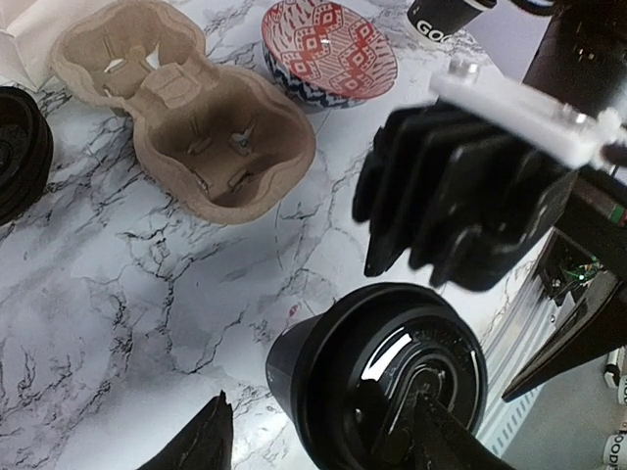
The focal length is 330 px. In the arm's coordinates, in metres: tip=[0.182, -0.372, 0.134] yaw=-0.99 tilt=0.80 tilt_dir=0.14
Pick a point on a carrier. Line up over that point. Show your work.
Carrier: pixel (187, 117)
Spot straight below the gripper: (313, 408)
Error right in the picture ≈ -0.055 m
Error up in the picture ≈ 0.160 m
Picture right, in the arm's axes = (cos(yaw), sin(yaw)) = (cos(-0.99), sin(-0.99)) = (0.549, -0.836)
Picture up, in the arm's axes = (-sin(yaw), cos(yaw)) = (0.836, 0.549)
Move = error right × picture right + error up × picture up = -0.055 × (0.549, -0.836) + 0.160 × (0.836, 0.549) = (0.104, 0.134) m
Goal = tip + move = (0.182, -0.372) + (0.104, 0.134) = (0.286, -0.238) m
Length of the move = √(0.104² + 0.134²) = 0.170 m
Already lined up (within 0.02 m)? 0.170 ≥ 0.02, so no
